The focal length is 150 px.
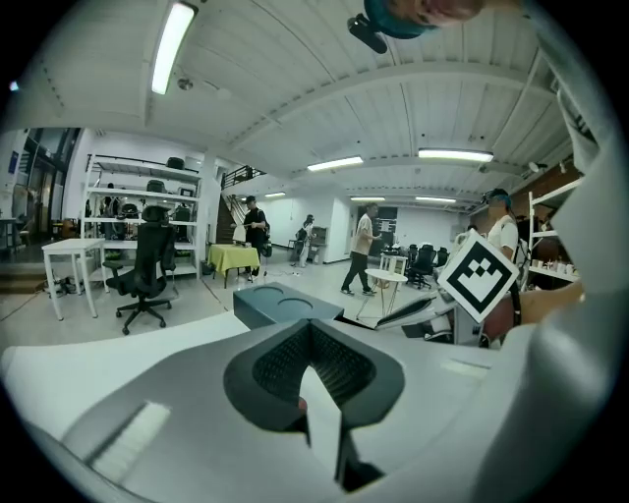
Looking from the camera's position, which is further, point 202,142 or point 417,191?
point 417,191

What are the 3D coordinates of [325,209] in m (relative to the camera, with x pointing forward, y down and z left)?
(5.071, -1.390, -0.510)

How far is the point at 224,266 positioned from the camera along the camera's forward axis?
81.76 inches

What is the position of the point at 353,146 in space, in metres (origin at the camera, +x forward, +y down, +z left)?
(2.598, -2.083, -0.854)

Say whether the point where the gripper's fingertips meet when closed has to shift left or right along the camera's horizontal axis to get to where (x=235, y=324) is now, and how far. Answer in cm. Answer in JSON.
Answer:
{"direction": "left", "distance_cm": 19.1}

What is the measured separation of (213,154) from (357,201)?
16.814ft

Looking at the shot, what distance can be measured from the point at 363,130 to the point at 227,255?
3.045 m

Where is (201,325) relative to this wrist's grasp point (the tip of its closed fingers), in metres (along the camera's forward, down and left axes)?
(0.167, 0.125, 0.263)

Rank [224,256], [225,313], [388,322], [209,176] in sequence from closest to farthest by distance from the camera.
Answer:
1. [388,322]
2. [225,313]
3. [224,256]
4. [209,176]

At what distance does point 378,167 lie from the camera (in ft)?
9.596

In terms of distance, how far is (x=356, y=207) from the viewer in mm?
5981

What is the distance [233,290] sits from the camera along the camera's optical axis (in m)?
2.187

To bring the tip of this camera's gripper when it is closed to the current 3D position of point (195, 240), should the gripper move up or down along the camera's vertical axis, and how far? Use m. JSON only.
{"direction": "up", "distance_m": 0.229}

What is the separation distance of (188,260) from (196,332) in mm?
3286

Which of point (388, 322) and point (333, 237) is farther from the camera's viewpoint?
point (333, 237)

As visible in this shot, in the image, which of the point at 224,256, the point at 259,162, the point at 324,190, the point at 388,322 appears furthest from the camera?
the point at 324,190

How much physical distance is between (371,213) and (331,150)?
1.662 m

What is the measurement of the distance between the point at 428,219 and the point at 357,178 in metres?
3.355

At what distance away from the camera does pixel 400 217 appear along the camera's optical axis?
17.468 ft

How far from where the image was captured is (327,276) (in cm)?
378.8

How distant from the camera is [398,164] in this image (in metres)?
2.619

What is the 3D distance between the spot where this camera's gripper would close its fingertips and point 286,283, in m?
2.922

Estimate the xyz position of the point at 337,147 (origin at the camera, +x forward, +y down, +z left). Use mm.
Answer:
(2730, -2132, -553)

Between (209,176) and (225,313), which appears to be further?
(209,176)

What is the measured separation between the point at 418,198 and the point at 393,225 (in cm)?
156.2

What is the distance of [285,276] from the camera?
10.867 feet

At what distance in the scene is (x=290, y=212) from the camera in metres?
5.728
